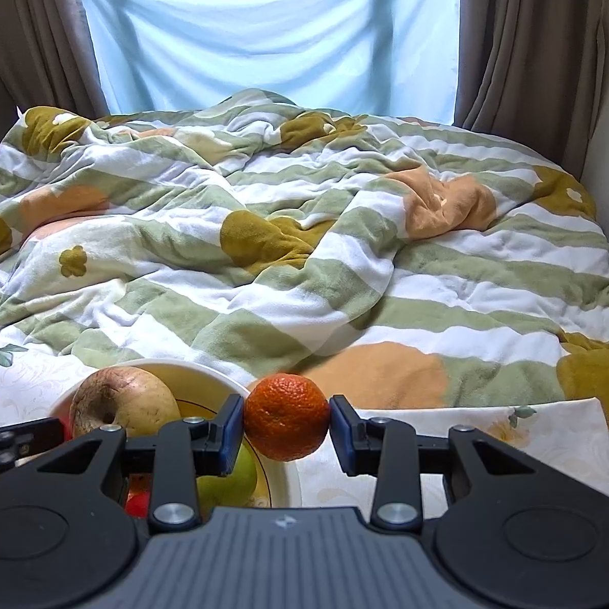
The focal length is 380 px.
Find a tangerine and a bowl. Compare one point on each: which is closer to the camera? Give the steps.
Tangerine: at (285, 408), depth ≈ 12.4 cm
Bowl: at (201, 390), depth ≈ 25.0 cm
Compare the depths: 12.4 < 25.0
Answer: tangerine
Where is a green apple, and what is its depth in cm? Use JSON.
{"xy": [234, 488], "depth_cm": 18.5}
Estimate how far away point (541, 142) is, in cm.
91.6
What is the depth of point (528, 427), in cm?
22.5
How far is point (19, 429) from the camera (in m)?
0.149
